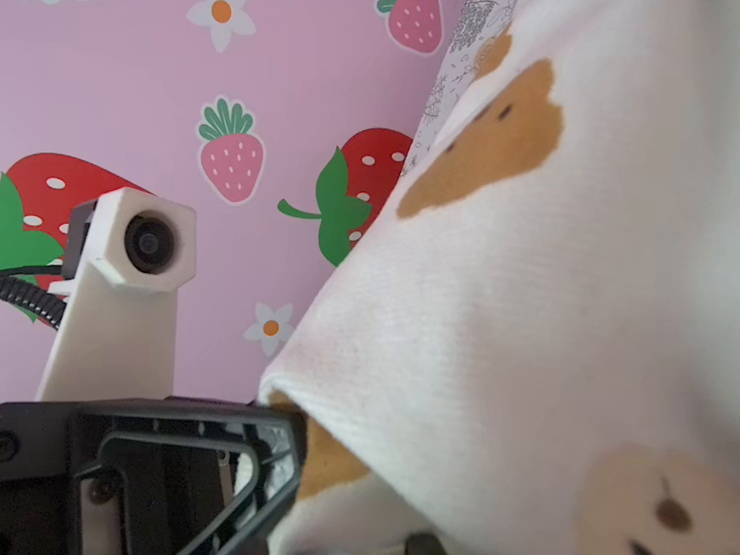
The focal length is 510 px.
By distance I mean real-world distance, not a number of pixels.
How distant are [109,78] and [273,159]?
0.171 m

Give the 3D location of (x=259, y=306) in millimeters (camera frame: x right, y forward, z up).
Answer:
(-130, 575, -32)

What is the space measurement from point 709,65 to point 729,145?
1.3cm

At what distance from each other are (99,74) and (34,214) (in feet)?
0.461

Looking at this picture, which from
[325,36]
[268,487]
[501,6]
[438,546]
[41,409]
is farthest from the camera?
[325,36]

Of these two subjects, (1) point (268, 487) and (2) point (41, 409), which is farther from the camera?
(2) point (41, 409)

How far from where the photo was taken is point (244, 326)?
574 millimetres

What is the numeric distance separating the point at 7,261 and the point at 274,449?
0.493 meters

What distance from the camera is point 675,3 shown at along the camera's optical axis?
89 mm

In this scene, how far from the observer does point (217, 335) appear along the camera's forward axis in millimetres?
566

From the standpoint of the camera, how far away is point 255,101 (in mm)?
517

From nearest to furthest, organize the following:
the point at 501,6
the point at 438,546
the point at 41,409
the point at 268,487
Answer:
the point at 438,546 → the point at 268,487 → the point at 41,409 → the point at 501,6

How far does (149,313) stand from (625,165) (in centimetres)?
14.4

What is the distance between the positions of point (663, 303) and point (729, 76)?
35 millimetres

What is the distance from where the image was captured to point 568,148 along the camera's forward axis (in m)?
0.090

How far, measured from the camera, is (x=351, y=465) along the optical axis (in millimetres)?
86

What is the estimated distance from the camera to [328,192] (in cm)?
57.0

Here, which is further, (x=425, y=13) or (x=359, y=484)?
(x=425, y=13)

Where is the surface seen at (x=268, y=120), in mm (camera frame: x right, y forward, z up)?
(-108, 527, 153)

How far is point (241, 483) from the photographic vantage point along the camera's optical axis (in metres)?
0.112

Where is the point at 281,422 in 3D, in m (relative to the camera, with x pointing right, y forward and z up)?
(-0.018, 0.101, -0.027)

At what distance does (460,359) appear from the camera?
85 mm

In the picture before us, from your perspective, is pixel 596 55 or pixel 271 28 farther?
pixel 271 28
